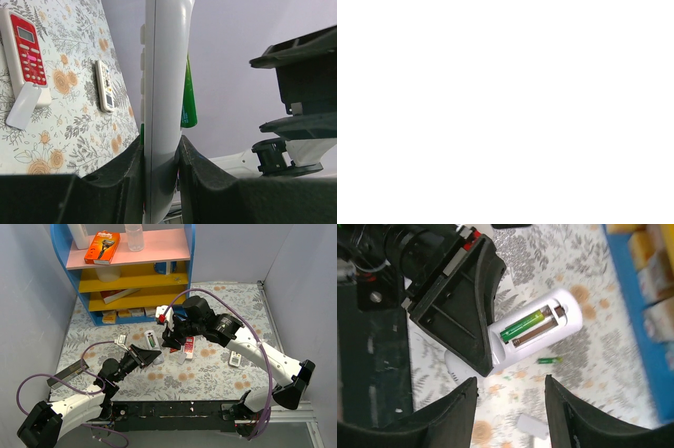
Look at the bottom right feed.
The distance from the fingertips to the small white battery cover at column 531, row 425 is 280 mm.
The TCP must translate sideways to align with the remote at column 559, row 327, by 43 mm to the right.
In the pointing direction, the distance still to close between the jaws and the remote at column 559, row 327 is 67 mm.
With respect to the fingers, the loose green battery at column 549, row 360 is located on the right.
